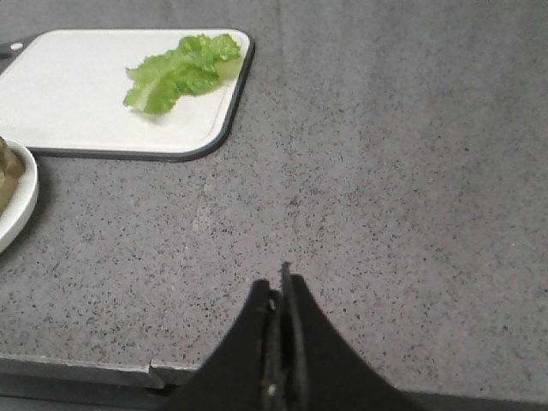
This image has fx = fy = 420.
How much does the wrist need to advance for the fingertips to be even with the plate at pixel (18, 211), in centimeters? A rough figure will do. 24 centimeters
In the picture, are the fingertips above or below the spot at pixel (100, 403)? above
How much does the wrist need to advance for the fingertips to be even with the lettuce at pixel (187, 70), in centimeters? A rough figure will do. 39 centimeters
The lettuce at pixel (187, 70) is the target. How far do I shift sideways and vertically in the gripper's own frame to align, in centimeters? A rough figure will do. 10 centimeters left / 4 centimeters up
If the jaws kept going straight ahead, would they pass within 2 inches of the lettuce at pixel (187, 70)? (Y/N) N
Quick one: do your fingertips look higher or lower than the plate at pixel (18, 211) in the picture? lower
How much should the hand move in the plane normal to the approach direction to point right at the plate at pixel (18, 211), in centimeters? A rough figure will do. 22 centimeters left / 7 centimeters down
